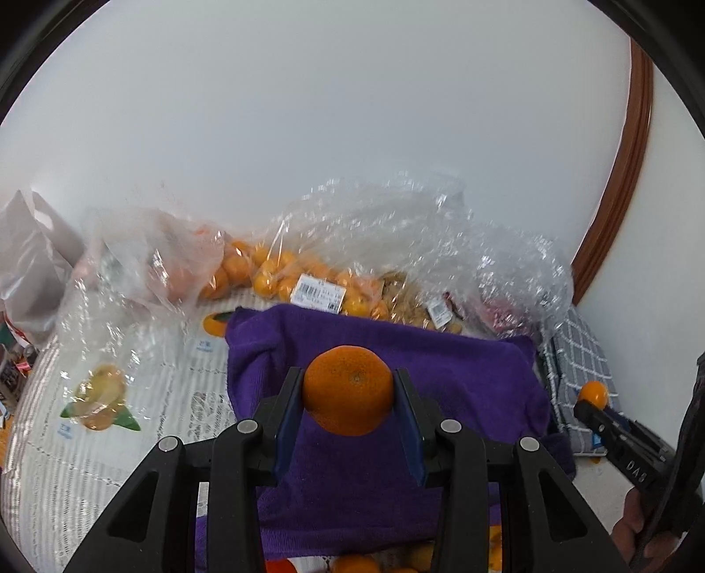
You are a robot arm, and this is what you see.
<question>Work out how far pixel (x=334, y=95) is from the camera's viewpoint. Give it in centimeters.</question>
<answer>27.2 cm</answer>
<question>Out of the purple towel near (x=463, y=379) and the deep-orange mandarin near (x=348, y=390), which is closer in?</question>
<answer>the deep-orange mandarin</answer>
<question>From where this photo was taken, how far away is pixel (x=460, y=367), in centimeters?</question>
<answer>30.8 cm</answer>
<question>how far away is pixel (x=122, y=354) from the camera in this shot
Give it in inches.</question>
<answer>7.3 in</answer>
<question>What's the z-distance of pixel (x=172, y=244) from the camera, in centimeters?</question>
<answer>21.9 cm</answer>
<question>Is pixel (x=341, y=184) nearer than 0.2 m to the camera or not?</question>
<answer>no</answer>
